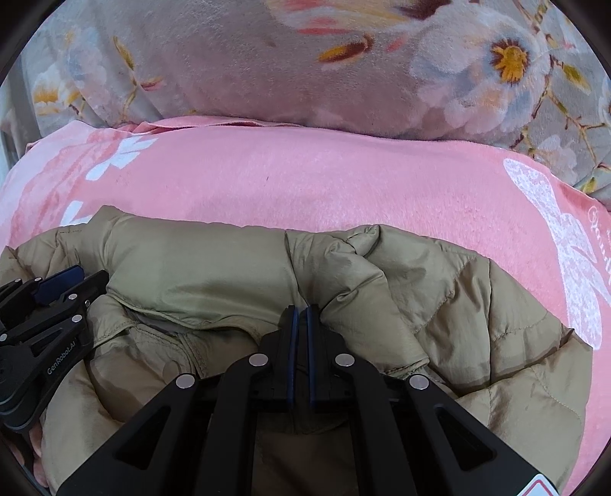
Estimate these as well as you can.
> How far away does the spot at pixel (x=484, y=223) sit from the point where this was shot? [millimeters]
about 150 millimetres
> Relative to the camera, is the spot at pixel (x=393, y=338) nearer than the spot at pixel (x=409, y=78)?
yes
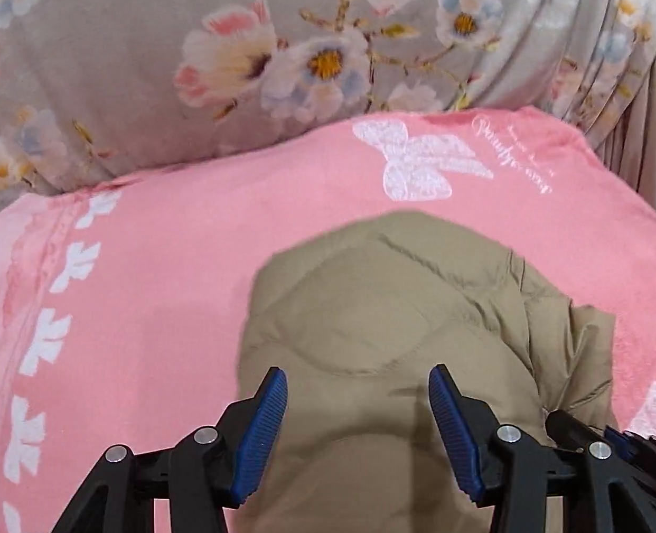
> How far away does the spot at pixel (x=416, y=457) sit from the point where this was shot? [millimeters]
about 112 millimetres
> Relative to the camera, is the spot at pixel (x=251, y=131) nearer than the spot at pixel (x=225, y=207)?
no
